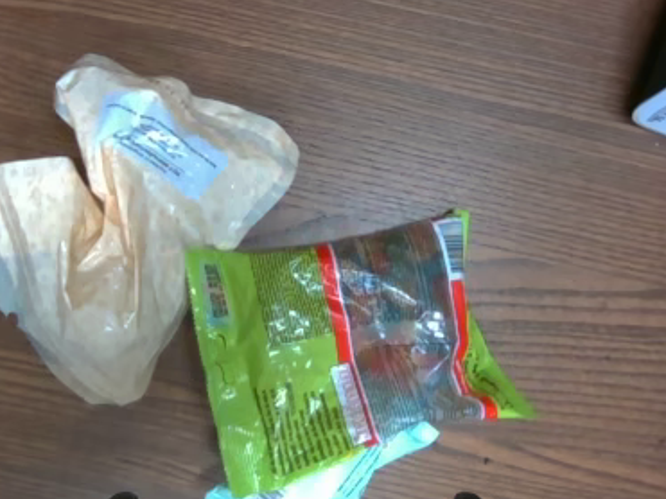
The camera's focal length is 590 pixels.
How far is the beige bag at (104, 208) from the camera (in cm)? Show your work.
Actual size ≈ 15.9 cm
Edge pixels: (22, 326), (188, 89)
Apparent size = √((188 − 22)² + (326 − 89)²) = 289 px
Depth = focal length × actual size / apparent size = 590 × 15.9 / 289 = 32.5 cm
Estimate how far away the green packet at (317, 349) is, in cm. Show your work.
Actual size ≈ 15.6 cm
Edge pixels: (207, 377), (467, 312)
Apparent size = √((467 − 207)² + (377 − 312)²) = 268 px
Depth = focal length × actual size / apparent size = 590 × 15.6 / 268 = 34.3 cm
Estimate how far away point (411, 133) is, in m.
0.366
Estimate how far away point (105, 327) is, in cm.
31.1
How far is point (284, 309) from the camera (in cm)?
33.8
